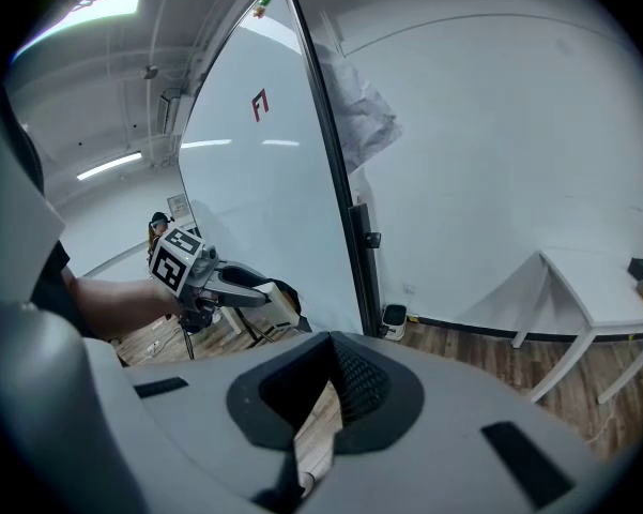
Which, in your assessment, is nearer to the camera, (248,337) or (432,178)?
(432,178)

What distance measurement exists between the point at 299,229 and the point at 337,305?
0.20 metres

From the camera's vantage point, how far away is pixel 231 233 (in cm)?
59.4

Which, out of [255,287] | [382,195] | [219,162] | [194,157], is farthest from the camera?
[382,195]

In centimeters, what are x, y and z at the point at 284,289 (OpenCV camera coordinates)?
(-7.1, 6.2, 29.9)

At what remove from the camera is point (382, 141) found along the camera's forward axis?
19.9 centimetres

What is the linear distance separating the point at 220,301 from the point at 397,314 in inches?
51.67

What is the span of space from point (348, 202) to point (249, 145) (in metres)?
0.28

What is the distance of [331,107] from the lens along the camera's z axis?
0.19 m

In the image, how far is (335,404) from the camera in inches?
33.74

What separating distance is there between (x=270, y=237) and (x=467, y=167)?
1057 millimetres

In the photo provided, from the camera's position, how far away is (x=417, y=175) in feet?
2.69

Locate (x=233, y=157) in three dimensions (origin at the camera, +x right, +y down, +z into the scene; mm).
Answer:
(-244, -272, 375)

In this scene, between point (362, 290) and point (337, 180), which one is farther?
point (362, 290)

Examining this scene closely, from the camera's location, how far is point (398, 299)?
4.153 ft

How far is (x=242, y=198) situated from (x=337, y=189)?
12.85 inches

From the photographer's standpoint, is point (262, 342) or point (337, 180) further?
point (262, 342)

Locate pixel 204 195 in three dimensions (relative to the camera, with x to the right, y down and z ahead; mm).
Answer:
(-551, -288, 644)

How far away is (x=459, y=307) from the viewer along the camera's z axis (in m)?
0.96

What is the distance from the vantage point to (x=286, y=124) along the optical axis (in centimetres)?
23.8

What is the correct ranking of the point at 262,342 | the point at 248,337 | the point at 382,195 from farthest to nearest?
1. the point at 248,337
2. the point at 262,342
3. the point at 382,195

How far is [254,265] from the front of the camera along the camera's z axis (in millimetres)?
574

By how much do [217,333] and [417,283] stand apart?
2.24 m
